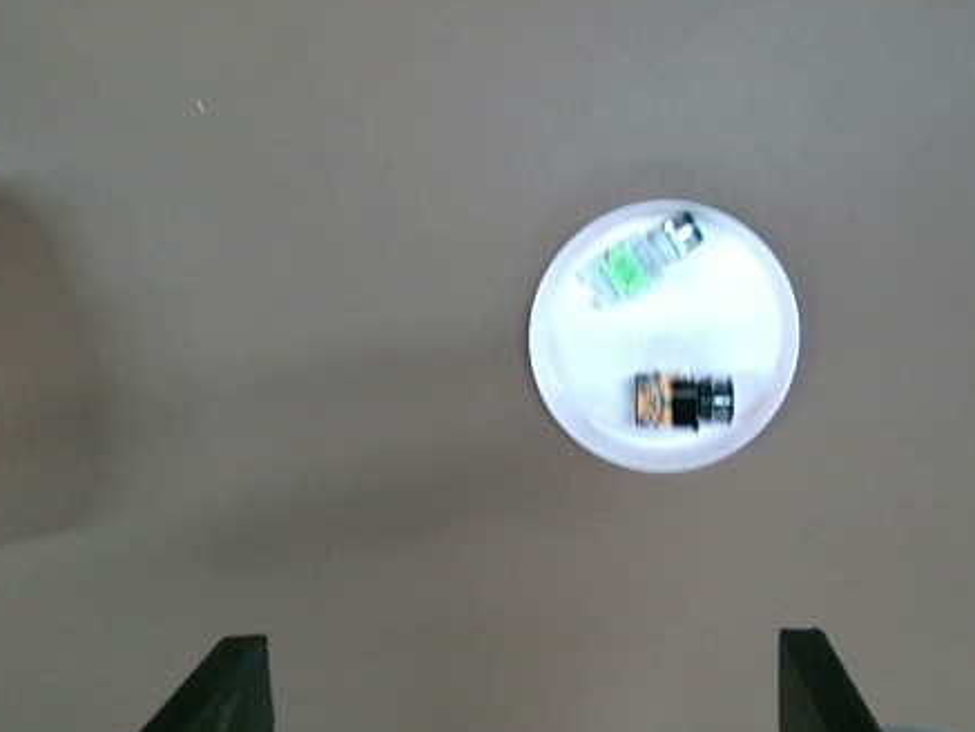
### Set the gripper width for the small white plate: how wide is it in cm? Round it.
roughly 18 cm

### Based on this photo, what's the distance between the orange switch at (677, 402) and the green-and-grey component at (636, 271) in cm? Round it.
~10 cm

